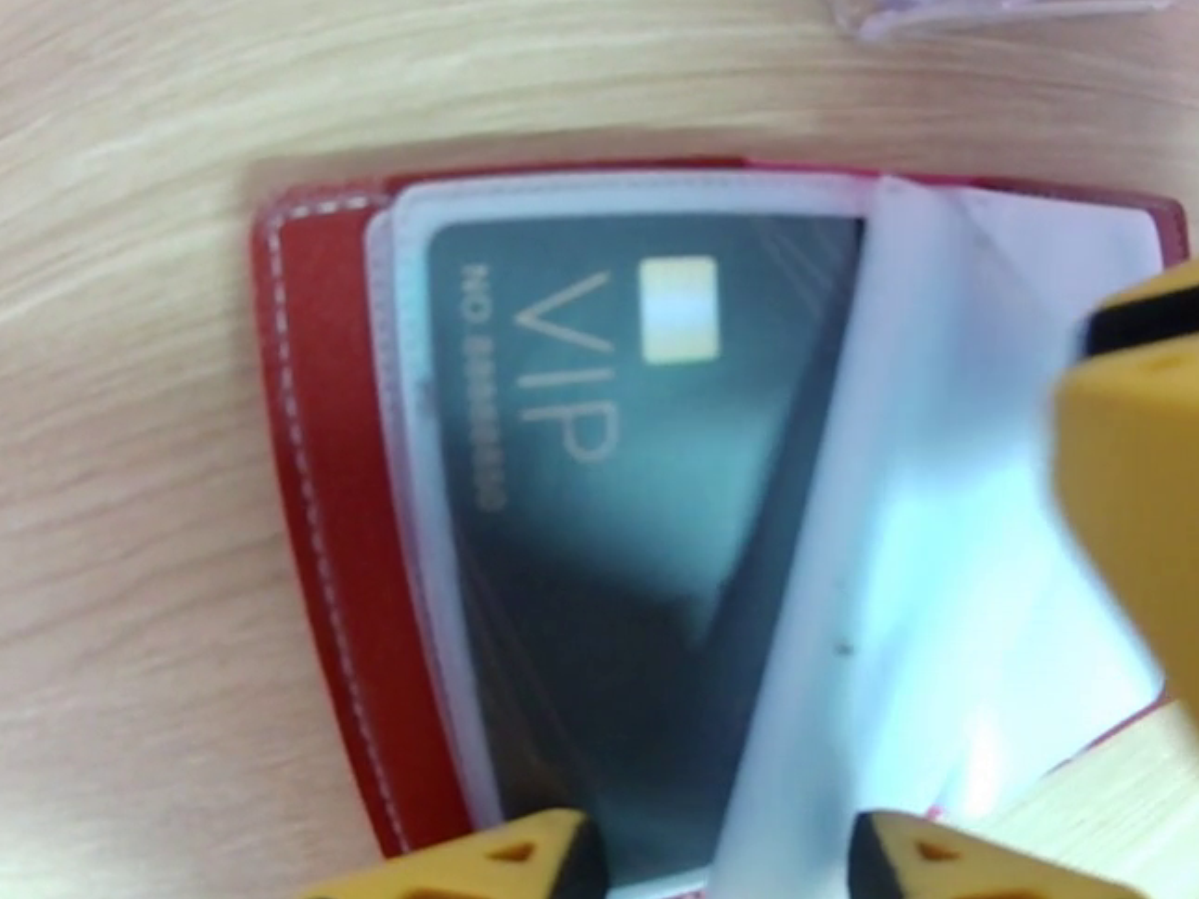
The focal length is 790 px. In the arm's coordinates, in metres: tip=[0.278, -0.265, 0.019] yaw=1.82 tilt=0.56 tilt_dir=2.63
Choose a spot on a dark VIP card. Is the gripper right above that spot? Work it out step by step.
Dark VIP card: pixel (594, 491)
Spot straight below the gripper: (704, 810)
Offset right in the image ≈ -0.015 m
Offset up in the image ≈ 0.045 m
Image right, in the arm's axes = (cos(yaw), sin(yaw)) = (cos(1.82), sin(1.82)) = (-0.247, 0.969)
Image up, in the arm's axes = (-sin(yaw), cos(yaw)) = (-0.969, -0.247)
Move = offset right × image right + offset up × image up = -0.015 × (-0.247, 0.969) + 0.045 × (-0.969, -0.247) = (-0.040, -0.026) m
Target = tip + move = (0.278, -0.265) + (-0.040, -0.026) = (0.238, -0.291) m
Length of the move = √((-0.040)² + (-0.026)²) = 0.048 m
Lined up (within 0.02 m)? 0.048 ≥ 0.02, so no
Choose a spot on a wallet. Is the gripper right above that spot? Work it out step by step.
Wallet: pixel (325, 491)
Spot straight below the gripper: (704, 810)
Offset right in the image ≈ -0.044 m
Offset up in the image ≈ 0.045 m
Image right, in the arm's axes = (cos(yaw), sin(yaw)) = (cos(1.82), sin(1.82)) = (-0.247, 0.969)
Image up, in the arm's axes = (-sin(yaw), cos(yaw)) = (-0.969, -0.247)
Move = offset right × image right + offset up × image up = -0.044 × (-0.247, 0.969) + 0.045 × (-0.969, -0.247) = (-0.033, -0.054) m
Target = tip + move = (0.278, -0.265) + (-0.033, -0.054) = (0.245, -0.319) m
Length of the move = √((-0.033)² + (-0.054)²) = 0.063 m
Lined up (within 0.02 m)? 0.063 ≥ 0.02, so no
